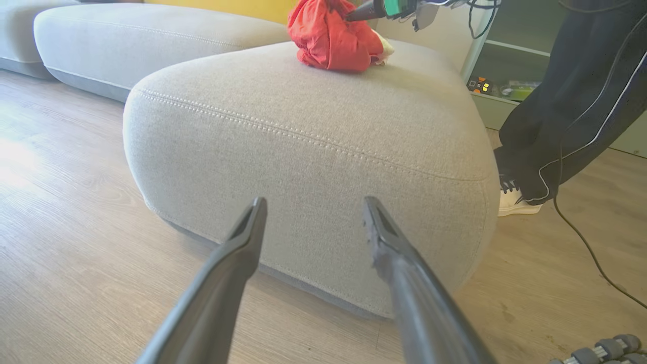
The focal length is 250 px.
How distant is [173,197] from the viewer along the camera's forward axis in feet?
1.32

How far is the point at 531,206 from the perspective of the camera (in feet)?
2.58

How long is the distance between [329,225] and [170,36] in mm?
835

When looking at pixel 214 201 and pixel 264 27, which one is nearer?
pixel 214 201

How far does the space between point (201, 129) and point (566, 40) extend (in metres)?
0.84

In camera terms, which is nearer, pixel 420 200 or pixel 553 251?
pixel 420 200

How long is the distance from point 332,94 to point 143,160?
1.034ft

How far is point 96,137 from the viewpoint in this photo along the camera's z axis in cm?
80.8

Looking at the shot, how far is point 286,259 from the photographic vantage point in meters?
0.37

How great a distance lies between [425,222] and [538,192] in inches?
28.25

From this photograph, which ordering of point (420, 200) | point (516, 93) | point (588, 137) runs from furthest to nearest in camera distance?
point (516, 93), point (588, 137), point (420, 200)

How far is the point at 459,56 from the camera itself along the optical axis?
1555 mm

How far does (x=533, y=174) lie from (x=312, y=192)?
77.1cm

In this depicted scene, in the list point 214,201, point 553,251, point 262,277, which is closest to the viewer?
point 214,201

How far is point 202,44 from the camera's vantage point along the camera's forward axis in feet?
2.43

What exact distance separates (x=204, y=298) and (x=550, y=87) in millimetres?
901

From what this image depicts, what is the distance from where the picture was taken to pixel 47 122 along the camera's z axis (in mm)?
837

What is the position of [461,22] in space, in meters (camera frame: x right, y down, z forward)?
(0.843, -0.921, 1.465)

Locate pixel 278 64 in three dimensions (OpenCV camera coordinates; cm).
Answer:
(-7.0, -17.8, 40.2)

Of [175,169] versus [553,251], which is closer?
[175,169]

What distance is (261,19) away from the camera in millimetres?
1018

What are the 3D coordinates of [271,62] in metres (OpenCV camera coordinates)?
(-0.083, -0.185, 0.410)

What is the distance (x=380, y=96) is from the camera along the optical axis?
0.34 m
